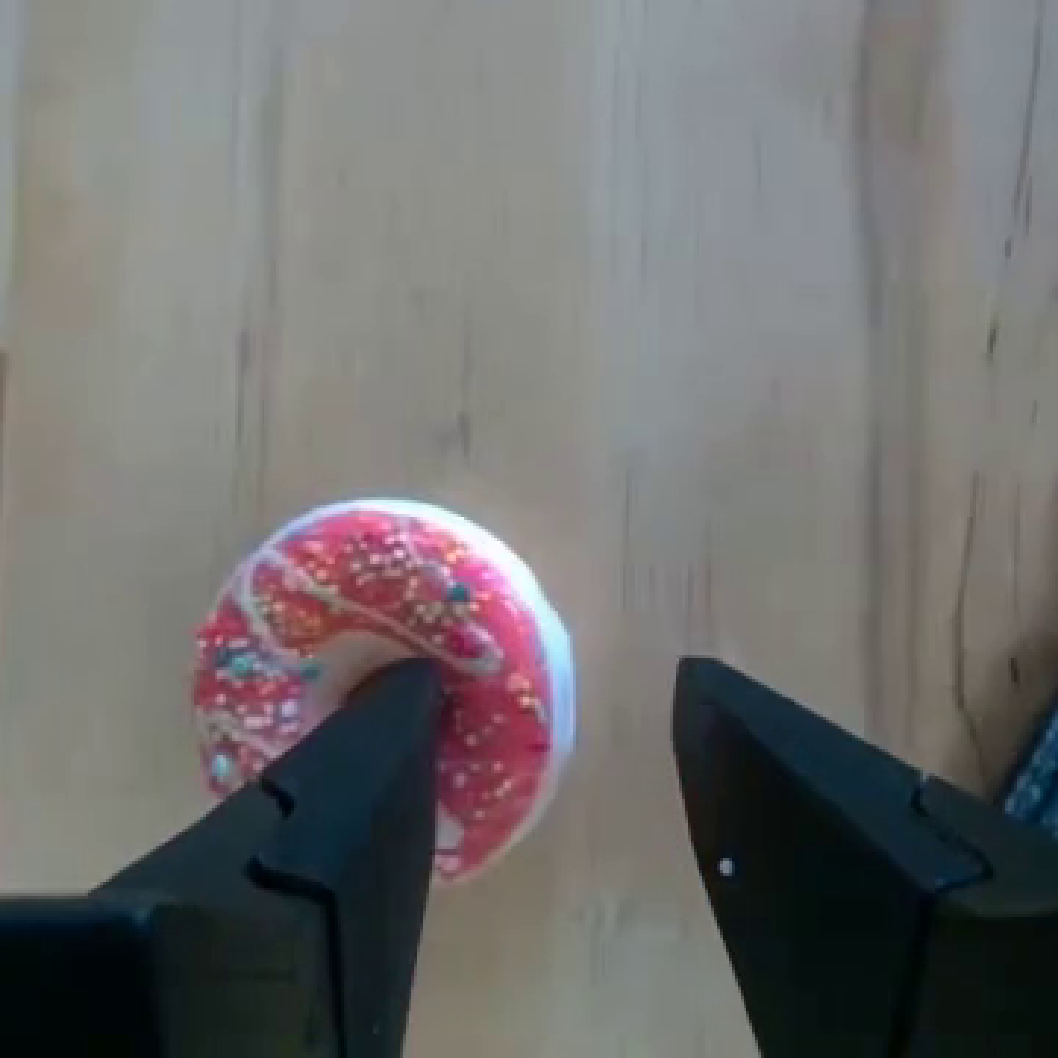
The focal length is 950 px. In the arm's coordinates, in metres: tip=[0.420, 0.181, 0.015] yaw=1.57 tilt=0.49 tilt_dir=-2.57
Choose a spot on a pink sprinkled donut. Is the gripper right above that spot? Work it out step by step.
Pink sprinkled donut: pixel (501, 700)
Where the gripper would land: (574, 692)
Error right in the image ≈ -0.007 m
Error up in the image ≈ -0.001 m
Image right, in the arm's axes = (cos(yaw), sin(yaw)) = (cos(1.57), sin(1.57)) = (0.001, 1.000)
Image up, in the arm's axes = (-sin(yaw), cos(yaw)) = (-1.000, 0.001)
Move = error right * image right + error up * image up = -0.007 * (0.001, 1.000) + (-0.001) * (-1.000, 0.001) = (0.001, -0.007) m
New position = tip + move = (0.420, 0.181) + (0.001, -0.007) = (0.421, 0.174) m
Length of the move = sqrt(0.001^2 + (-0.007)^2) = 0.007 m
Lined up (within 0.02 m)? 0.007 < 0.02, so yes
